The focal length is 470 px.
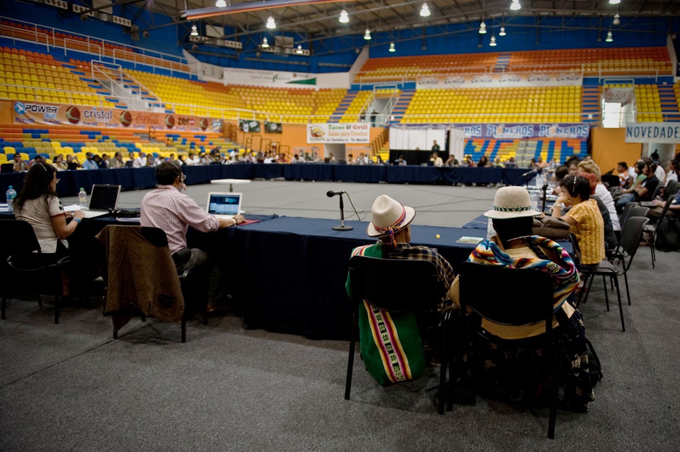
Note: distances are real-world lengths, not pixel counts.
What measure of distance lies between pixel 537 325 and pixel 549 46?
27.2 meters

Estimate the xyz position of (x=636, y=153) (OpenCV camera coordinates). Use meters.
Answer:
(11.12, -2.71, 17.61)

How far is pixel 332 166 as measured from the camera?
16.2 metres

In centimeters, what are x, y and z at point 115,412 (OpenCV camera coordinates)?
(-120, 100, 252)

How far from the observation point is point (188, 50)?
25.7 metres

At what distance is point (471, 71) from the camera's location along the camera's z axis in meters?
25.5

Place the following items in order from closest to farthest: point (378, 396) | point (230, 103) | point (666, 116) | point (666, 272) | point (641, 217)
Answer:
point (378, 396), point (641, 217), point (666, 272), point (666, 116), point (230, 103)

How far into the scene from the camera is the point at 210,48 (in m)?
26.4

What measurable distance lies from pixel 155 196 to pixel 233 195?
90cm

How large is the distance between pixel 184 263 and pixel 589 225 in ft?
10.6

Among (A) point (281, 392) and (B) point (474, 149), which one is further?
(B) point (474, 149)

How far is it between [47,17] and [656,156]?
22864 mm

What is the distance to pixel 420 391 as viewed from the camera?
2734 mm

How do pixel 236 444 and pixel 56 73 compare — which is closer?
pixel 236 444

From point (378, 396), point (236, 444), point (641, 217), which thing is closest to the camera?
point (236, 444)

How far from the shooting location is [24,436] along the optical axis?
2311mm

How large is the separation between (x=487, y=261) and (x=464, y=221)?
4.62 metres

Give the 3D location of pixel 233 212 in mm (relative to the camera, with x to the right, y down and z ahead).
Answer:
(-979, -128, 4320)

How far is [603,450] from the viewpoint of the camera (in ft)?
7.10

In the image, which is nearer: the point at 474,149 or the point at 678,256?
the point at 678,256

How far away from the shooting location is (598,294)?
457 cm

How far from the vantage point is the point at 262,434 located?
2.32 m

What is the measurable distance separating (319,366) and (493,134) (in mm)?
19559
